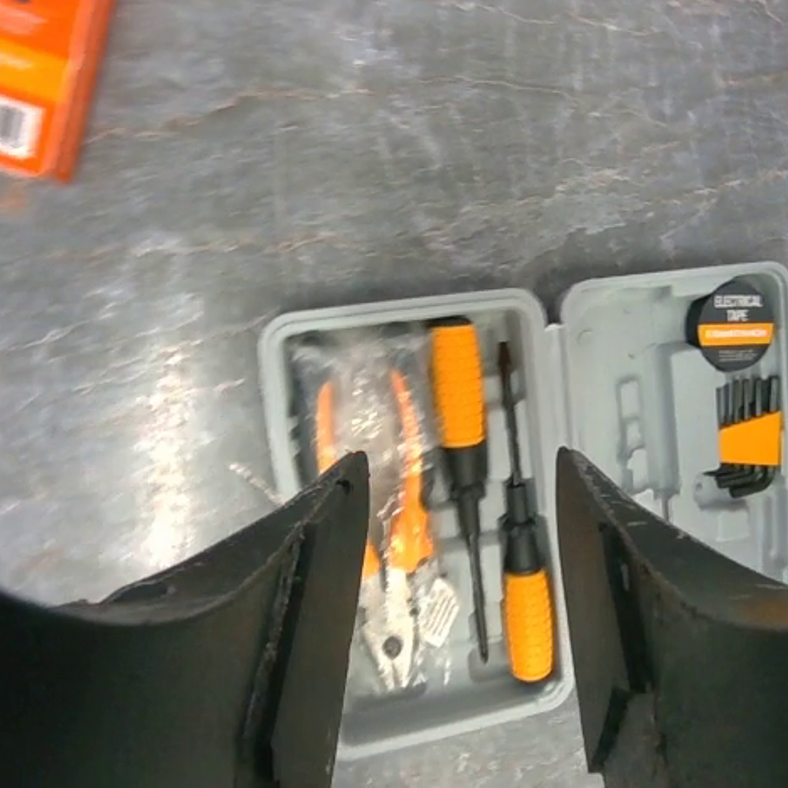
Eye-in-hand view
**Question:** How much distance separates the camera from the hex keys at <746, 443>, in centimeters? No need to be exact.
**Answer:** It's 33 centimeters away.

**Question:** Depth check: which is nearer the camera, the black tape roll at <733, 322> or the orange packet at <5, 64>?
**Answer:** Going with the orange packet.

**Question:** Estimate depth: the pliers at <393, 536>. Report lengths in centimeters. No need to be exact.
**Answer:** 29 centimeters from the camera.

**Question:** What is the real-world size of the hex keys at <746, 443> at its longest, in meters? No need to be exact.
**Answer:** Roughly 0.06 meters at its longest.

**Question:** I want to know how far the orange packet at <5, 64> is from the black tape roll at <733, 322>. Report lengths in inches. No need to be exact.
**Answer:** Estimated: 12 inches.

